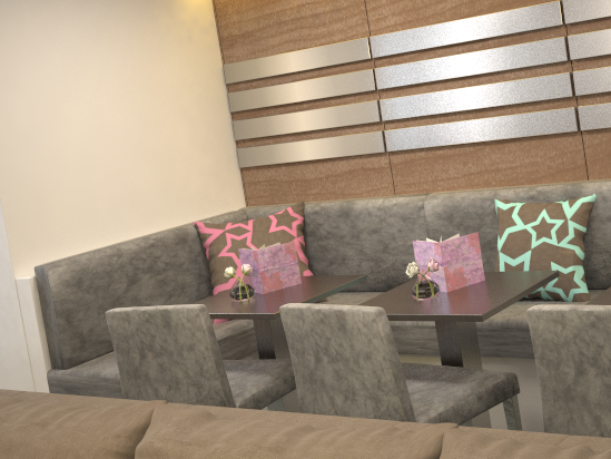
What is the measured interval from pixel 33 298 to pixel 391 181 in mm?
1511

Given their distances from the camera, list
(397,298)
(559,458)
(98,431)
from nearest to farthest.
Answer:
(559,458)
(98,431)
(397,298)

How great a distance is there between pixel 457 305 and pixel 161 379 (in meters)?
0.95

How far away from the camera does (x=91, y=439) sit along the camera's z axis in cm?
236

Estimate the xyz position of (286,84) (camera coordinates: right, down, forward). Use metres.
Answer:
(-0.09, -0.66, 4.49)

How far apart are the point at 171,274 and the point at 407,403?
1854 millimetres

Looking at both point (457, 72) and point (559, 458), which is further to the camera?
point (457, 72)

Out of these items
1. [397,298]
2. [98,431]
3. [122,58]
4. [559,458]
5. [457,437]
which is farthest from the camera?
[122,58]

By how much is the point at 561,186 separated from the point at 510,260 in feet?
1.10

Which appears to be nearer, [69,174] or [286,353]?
[286,353]

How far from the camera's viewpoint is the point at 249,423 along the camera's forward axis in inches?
84.4

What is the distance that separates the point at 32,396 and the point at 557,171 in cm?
205

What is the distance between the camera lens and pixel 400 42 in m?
4.05

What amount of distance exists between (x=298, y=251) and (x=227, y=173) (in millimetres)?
709

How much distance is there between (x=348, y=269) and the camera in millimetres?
4266

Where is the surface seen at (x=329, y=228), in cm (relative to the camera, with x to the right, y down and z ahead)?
(11, 0, 429)

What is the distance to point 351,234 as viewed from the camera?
4.22m

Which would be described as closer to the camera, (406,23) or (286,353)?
(286,353)

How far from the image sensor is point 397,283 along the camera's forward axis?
412 cm

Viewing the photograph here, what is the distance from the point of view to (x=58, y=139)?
158 inches

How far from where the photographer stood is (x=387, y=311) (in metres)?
2.95

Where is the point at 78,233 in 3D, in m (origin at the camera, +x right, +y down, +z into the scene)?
(-0.91, 0.01, 4.08)

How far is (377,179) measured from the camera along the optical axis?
4295 millimetres
